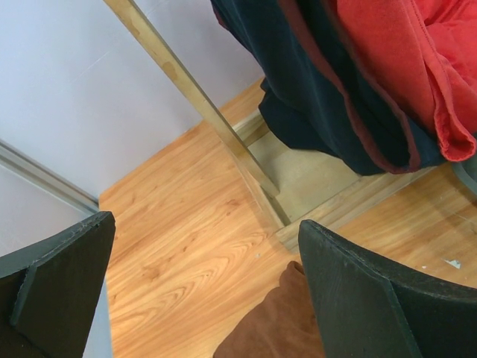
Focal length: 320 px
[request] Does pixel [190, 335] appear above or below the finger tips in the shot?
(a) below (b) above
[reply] (a)
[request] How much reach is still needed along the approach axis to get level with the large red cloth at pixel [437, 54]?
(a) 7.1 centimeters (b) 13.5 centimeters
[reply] (b)
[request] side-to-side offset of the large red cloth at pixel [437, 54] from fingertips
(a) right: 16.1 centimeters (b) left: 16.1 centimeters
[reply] (a)
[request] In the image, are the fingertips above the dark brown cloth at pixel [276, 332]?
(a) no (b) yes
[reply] (b)
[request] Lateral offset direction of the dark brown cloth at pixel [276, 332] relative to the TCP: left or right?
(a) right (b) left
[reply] (a)
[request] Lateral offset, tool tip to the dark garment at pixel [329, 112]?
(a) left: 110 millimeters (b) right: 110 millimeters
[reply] (b)
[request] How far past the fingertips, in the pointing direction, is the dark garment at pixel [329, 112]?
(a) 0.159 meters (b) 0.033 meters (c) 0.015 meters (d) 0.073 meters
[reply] (a)
